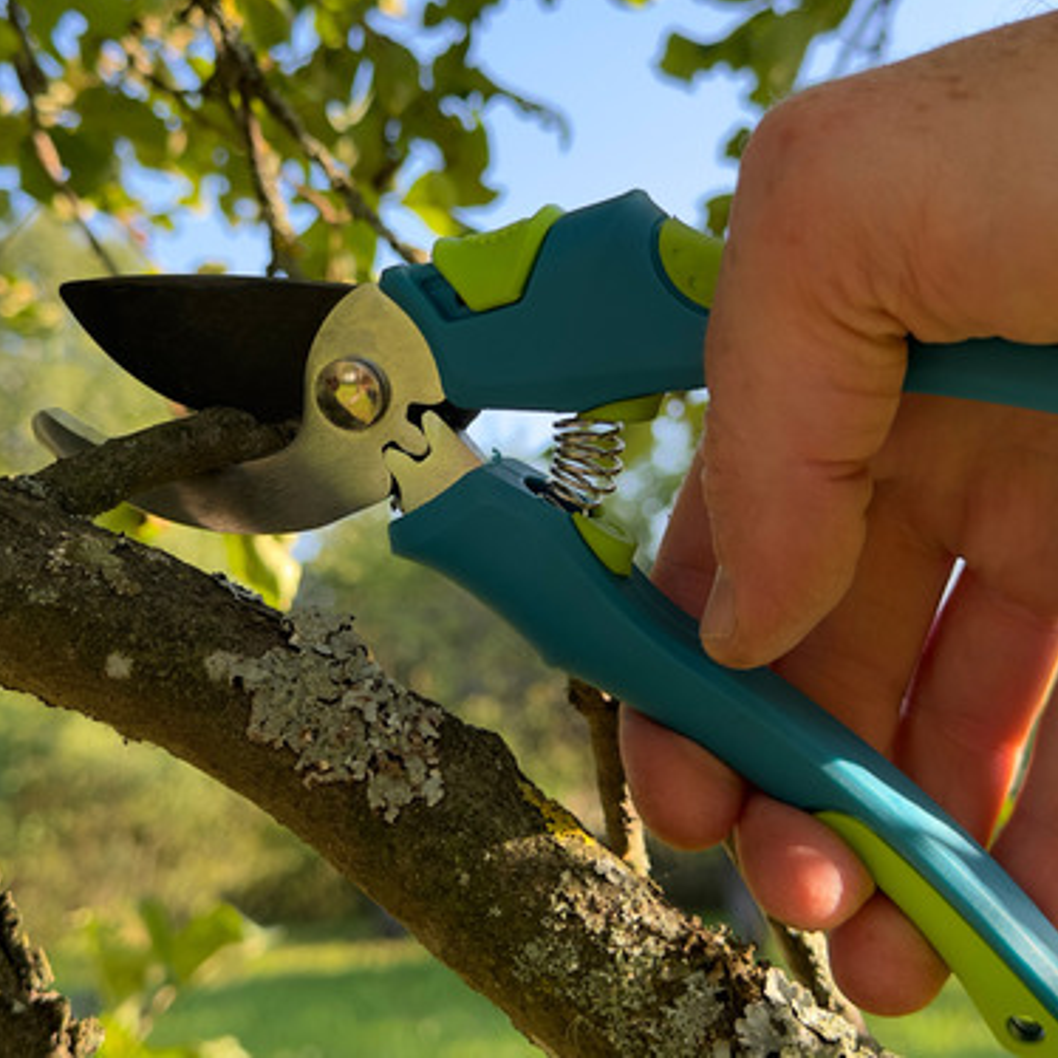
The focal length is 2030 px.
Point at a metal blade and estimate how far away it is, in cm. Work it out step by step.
Location: (321, 439)
Edges: (142, 507), (437, 369)
Span in the image = √((437 − 142)² + (507 − 369)²) = 326 px
True span ≈ 5.6 cm
Depth = focal length × true span / span in the image = 2030 × 5.6 / 326 = 34.9 cm
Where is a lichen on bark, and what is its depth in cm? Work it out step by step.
Location: (340, 714)
Edges: (213, 654), (442, 793)
Span in the image = √((442 − 213)² + (793 − 654)²) = 268 px
True span ≈ 3.7 cm
Depth = focal length × true span / span in the image = 2030 × 3.7 / 268 = 28.0 cm
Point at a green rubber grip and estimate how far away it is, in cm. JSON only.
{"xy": [663, 292], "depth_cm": 33.4}
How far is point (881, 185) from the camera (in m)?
0.30
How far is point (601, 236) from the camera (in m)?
0.34
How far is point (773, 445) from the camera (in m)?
0.32
